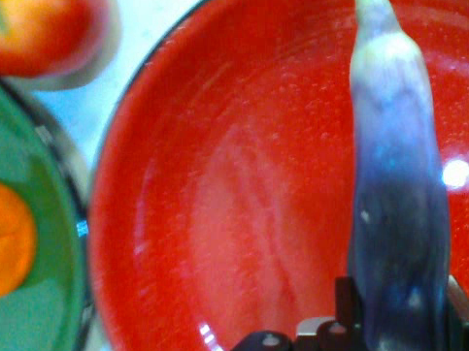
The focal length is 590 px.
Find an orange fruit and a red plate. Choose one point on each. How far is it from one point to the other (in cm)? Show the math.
Orange fruit: pixel (2, 239), depth: about 28.0 cm
Red plate: pixel (221, 228), depth: about 27.7 cm
Gap across the image: about 10.4 cm
Depth gap = 28.0 - 27.7 = 0.3 cm
Straight-line distance = sqrt(gap across the image^2 + depth gap^2) = sqrt(10.4^2 + 0.3^2) = 10.4 cm
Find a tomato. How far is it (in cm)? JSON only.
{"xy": [36, 19], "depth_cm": 23.2}
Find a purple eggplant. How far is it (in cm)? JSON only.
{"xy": [397, 228], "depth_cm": 16.1}
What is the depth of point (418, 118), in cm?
16.0
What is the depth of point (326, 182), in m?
0.266
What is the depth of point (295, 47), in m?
0.259
